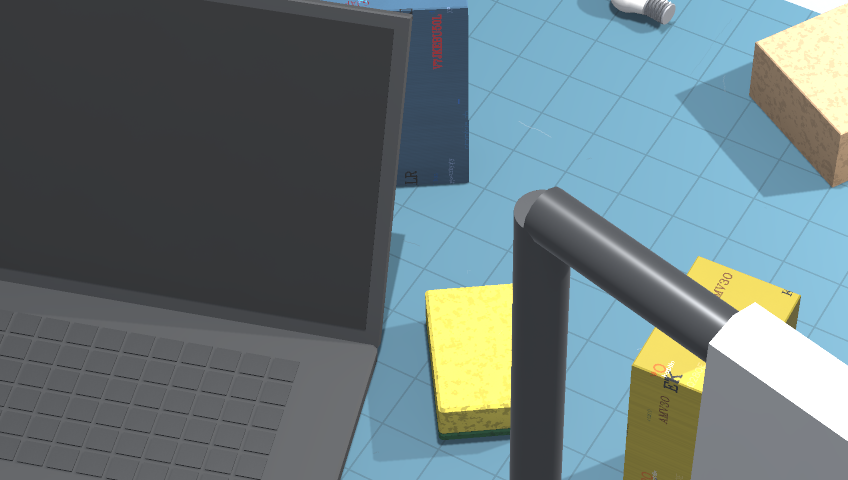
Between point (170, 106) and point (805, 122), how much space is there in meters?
0.430

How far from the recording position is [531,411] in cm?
113.8

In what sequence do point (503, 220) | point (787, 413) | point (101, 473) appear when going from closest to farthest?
point (787, 413) → point (101, 473) → point (503, 220)

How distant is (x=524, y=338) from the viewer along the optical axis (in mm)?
1100

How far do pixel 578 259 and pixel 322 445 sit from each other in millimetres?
529

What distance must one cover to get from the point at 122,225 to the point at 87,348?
0.081m

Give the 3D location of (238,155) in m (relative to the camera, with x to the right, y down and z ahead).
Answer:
(-0.115, -0.053, 1.554)

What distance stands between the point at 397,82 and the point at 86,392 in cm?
27.5

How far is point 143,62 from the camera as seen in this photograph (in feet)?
5.073

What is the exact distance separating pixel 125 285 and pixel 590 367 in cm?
30.2

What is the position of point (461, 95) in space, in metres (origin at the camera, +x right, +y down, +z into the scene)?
(0.024, -0.094, 1.618)

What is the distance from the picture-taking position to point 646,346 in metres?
1.375

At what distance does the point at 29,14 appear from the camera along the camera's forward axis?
1.551 m

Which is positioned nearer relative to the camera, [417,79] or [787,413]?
[787,413]

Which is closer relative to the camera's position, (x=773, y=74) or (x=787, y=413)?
(x=787, y=413)

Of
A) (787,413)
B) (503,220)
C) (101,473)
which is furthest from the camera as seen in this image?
(503,220)

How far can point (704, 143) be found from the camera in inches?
67.05

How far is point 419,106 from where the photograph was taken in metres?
1.624

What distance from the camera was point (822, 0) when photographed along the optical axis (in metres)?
2.686

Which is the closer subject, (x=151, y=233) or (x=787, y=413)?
(x=787, y=413)

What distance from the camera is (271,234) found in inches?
61.71

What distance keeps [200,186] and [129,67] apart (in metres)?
0.087

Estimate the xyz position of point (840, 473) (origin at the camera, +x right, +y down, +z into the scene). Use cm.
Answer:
(16.2, 9.1, 97.2)
